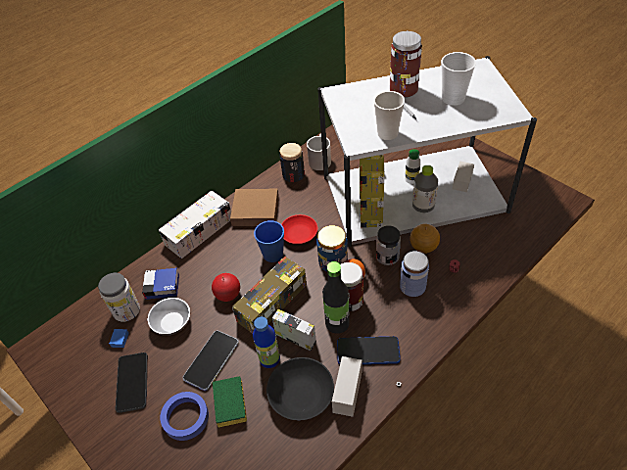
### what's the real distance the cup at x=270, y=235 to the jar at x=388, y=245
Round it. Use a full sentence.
A straight line from the cup at x=270, y=235 to the jar at x=388, y=245 would be 0.3 m long.

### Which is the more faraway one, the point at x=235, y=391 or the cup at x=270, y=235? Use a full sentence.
As for the point at x=235, y=391 and the cup at x=270, y=235, the farther away is the cup at x=270, y=235.

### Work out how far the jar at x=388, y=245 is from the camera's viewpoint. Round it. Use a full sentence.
The image puts the jar at x=388, y=245 at a depth of 1.5 m.

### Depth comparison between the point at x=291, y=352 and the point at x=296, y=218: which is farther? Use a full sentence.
Given the point at x=291, y=352 and the point at x=296, y=218, the farther one from the lens is the point at x=296, y=218.

